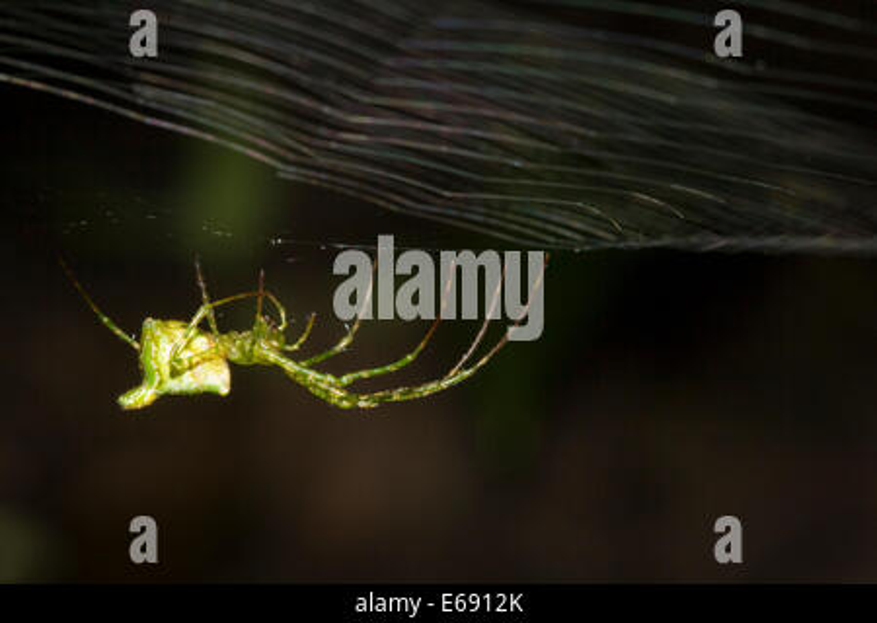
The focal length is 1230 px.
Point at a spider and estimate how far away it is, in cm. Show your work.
Location: (258, 347)
Edge pixels: (94, 312), (476, 370)
Apparent size = √((476 - 94)² + (370 - 312)²) = 386 px
Physical size ≈ 2.0 cm
Distance = focal length · physical size / apparent size = 1230 · 2.0 / 386 = 6.4 cm
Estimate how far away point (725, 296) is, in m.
0.084
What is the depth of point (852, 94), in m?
0.053
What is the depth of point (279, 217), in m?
0.067
